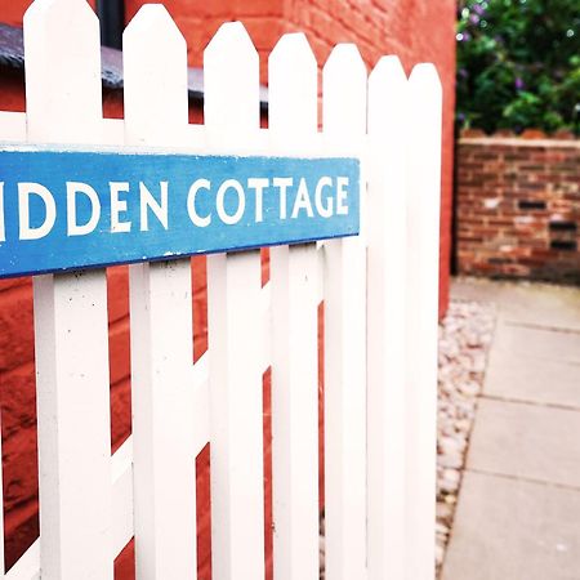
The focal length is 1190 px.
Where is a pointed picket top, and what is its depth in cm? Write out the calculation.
Location: (154, 76)
Edge pixels: (154, 4), (157, 143)
Size in pixels = √((157 - 154)² + (143 - 4)²) = 139 px
True size ≈ 12.5 cm
Depth = focal length · true size / size in pixels = 1190 · 12.5 / 139 = 107.0 cm
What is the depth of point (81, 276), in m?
1.031
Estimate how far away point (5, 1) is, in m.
1.511
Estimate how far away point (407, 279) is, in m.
1.553
